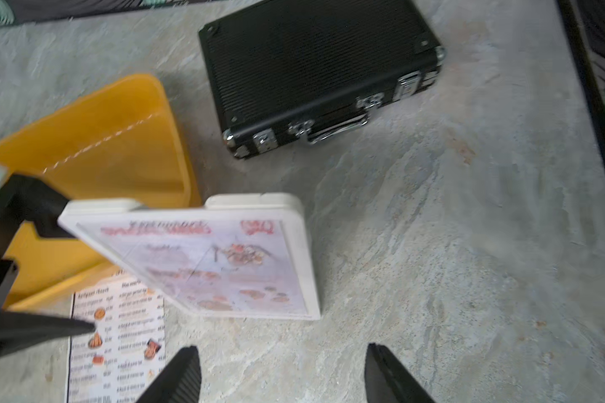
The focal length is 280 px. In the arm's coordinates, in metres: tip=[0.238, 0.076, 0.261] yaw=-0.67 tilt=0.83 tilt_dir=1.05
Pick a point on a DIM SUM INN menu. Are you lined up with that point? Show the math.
DIM SUM INN menu: pixel (116, 360)
Where the gripper would land, going straight down: (312, 329)
Offset right in the image ≈ -0.248 m
Offset up in the image ≈ -0.037 m
Image right, in the arm's axes = (cos(yaw), sin(yaw)) = (cos(-0.67), sin(-0.67)) = (0.784, -0.621)
Image up, in the arm's axes = (-sin(yaw), cos(yaw)) = (0.621, 0.784)
Move = offset right · image right + offset up · image up = -0.248 · (0.784, -0.621) + (-0.037) · (0.621, 0.784) = (-0.217, 0.125) m
Goal = tip + move = (0.238, 0.076) + (-0.217, 0.125) = (0.021, 0.201) m
Distance to move = √((-0.217)² + 0.125²) = 0.250 m
Lined up (within 0.02 m)? 0.250 ≥ 0.02, so no
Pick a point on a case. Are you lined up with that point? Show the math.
Case: pixel (335, 48)
Where the gripper would land, going straight down: (312, 329)
Offset right in the image ≈ 0.046 m
Offset up in the image ≈ 0.321 m
Image right, in the arm's axes = (cos(yaw), sin(yaw)) = (cos(-0.67), sin(-0.67)) = (0.784, -0.621)
Image up, in the arm's axes = (-sin(yaw), cos(yaw)) = (0.621, 0.784)
Move = offset right · image right + offset up · image up = 0.046 · (0.784, -0.621) + 0.321 · (0.621, 0.784) = (0.235, 0.223) m
Goal = tip + move = (0.238, 0.076) + (0.235, 0.223) = (0.473, 0.299) m
Distance to move = √(0.235² + 0.223²) = 0.324 m
Lined up (within 0.02 m)? 0.324 ≥ 0.02, so no
